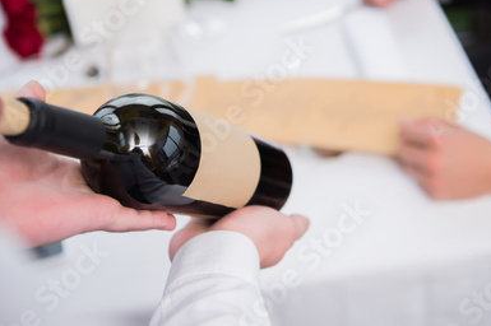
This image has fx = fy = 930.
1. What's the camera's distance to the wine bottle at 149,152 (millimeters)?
roughly 667 mm
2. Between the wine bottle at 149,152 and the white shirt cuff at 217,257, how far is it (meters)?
roughly 0.116 m
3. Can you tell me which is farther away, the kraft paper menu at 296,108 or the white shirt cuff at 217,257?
the kraft paper menu
